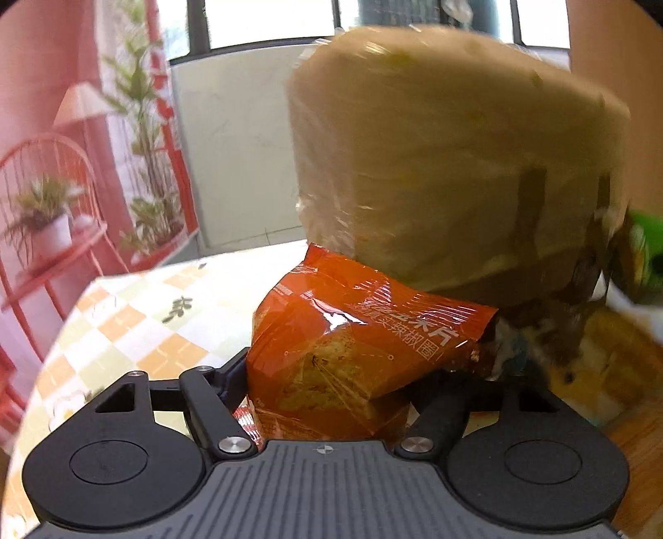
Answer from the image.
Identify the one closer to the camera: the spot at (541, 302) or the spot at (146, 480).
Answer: The spot at (146, 480)
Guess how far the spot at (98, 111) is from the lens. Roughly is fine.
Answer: 67 cm
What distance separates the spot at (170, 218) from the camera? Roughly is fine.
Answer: 113 cm
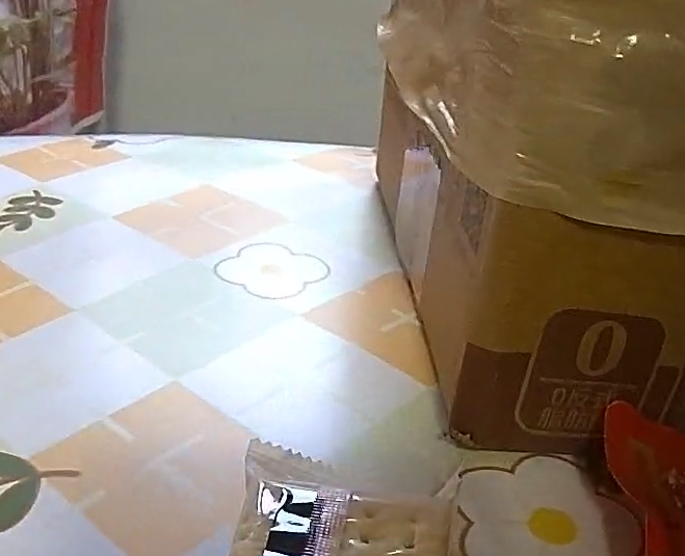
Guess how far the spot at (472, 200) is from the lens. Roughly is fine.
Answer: 20 cm
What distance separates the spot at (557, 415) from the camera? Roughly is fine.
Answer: 21 cm
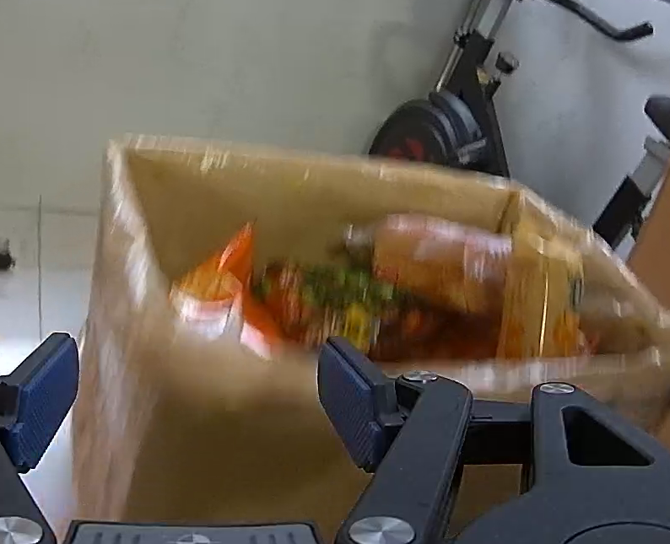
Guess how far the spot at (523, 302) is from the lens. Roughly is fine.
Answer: 32 cm
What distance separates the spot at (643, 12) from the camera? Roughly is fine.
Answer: 124 cm
